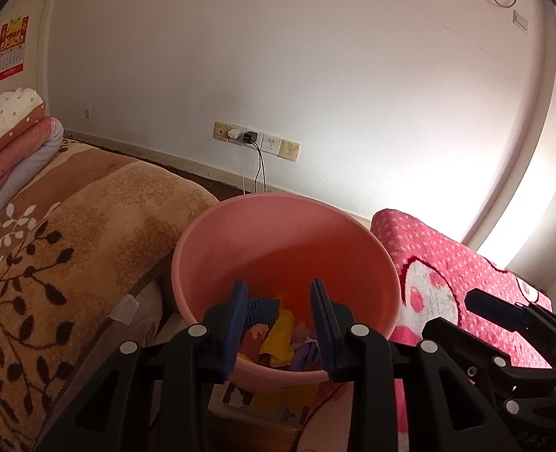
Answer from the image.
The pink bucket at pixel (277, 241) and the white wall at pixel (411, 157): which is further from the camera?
the white wall
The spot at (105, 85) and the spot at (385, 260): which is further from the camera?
the spot at (105, 85)
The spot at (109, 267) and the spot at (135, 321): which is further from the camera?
the spot at (135, 321)
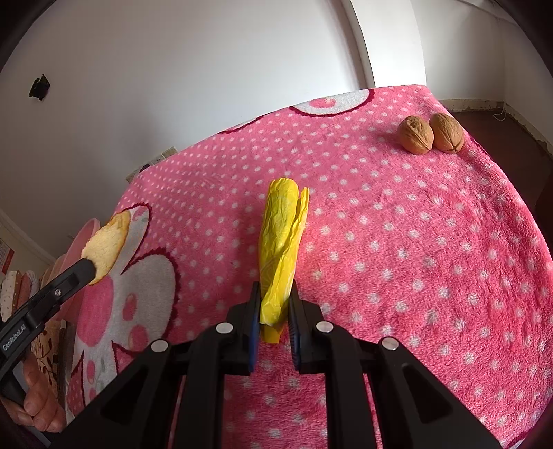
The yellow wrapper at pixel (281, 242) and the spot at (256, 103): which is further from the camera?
the spot at (256, 103)
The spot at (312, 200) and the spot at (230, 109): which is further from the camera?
the spot at (230, 109)
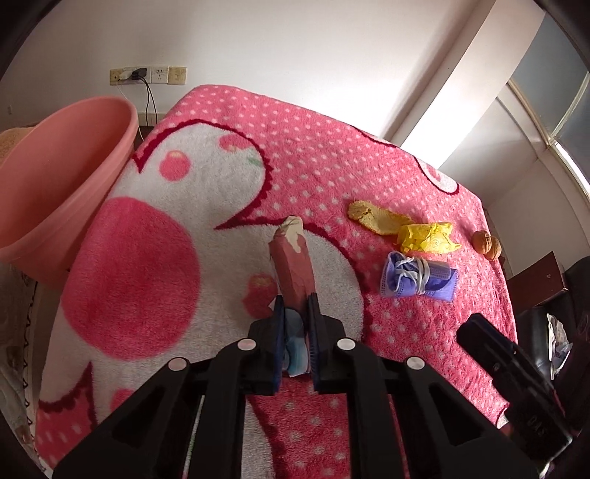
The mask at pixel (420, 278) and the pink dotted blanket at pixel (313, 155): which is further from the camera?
the pink dotted blanket
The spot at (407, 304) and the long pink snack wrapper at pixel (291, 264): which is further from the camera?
the spot at (407, 304)
